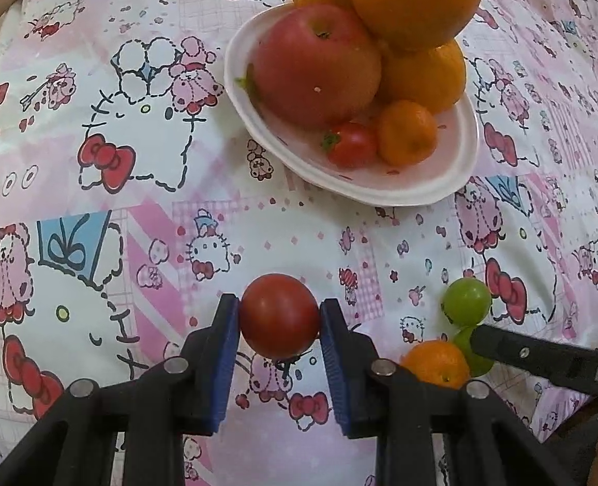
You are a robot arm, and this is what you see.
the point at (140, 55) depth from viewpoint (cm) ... 18.7
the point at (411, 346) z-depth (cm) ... 18.6
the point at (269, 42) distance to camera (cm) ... 16.0
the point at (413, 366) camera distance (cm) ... 16.1
